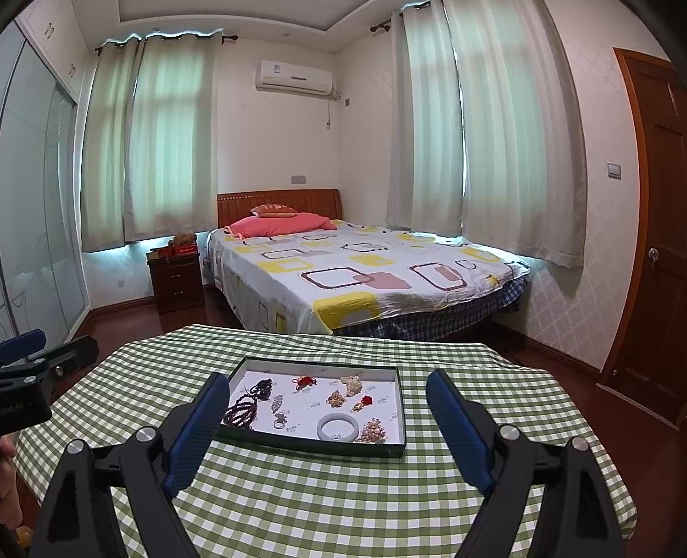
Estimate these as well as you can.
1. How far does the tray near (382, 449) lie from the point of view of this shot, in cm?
35.2 cm
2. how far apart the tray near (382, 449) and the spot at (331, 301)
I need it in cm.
50.5 cm
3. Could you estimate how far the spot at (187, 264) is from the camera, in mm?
2076 mm
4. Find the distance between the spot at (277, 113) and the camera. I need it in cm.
259.0 cm
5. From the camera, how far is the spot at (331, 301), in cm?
81.3 cm
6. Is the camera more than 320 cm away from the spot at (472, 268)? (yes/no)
No
